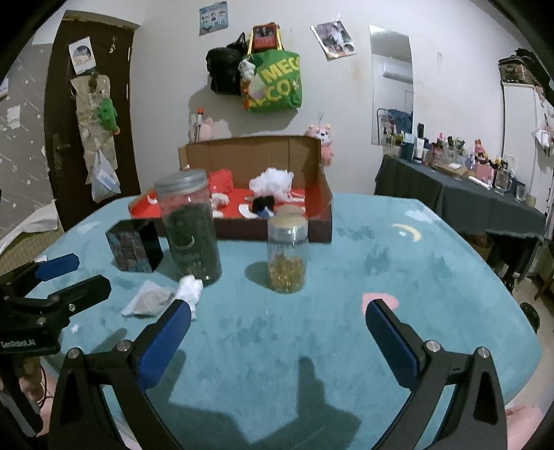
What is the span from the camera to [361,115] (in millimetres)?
1057

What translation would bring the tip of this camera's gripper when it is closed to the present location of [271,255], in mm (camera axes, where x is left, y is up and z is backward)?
(7, 21, -85)

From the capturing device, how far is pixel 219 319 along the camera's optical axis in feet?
0.639

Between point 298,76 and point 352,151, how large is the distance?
561mm

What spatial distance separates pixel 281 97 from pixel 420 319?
115.3 cm

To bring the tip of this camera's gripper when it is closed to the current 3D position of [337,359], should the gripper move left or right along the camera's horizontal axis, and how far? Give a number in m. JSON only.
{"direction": "right", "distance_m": 0.050}

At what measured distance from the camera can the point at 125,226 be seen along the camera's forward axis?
0.774 feet

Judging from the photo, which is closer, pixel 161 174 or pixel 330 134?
pixel 330 134

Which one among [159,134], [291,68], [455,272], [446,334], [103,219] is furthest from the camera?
[159,134]

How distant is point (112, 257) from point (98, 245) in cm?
8.4

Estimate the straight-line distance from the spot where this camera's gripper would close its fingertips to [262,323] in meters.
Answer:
0.077

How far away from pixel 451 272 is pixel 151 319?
0.395m

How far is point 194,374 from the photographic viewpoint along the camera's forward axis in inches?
5.52

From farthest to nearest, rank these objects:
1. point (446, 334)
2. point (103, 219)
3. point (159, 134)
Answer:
point (159, 134)
point (103, 219)
point (446, 334)

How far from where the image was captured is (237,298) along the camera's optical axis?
220 millimetres

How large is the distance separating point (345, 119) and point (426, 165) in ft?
1.840

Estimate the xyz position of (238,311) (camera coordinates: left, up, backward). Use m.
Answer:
(0.040, -0.072, -0.204)

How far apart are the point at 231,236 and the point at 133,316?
0.616 feet

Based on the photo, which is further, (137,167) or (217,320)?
(137,167)

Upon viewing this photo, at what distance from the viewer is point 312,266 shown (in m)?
0.267

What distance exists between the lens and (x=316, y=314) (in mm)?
200

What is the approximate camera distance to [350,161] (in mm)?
1216

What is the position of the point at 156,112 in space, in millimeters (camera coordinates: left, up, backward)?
(874, 921, -1142)

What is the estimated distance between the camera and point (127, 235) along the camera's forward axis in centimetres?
22.4

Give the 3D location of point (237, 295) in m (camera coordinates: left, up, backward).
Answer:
(0.044, -0.060, -0.224)

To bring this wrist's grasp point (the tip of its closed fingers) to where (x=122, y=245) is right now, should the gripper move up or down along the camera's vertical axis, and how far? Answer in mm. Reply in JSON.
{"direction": "up", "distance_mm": 30}
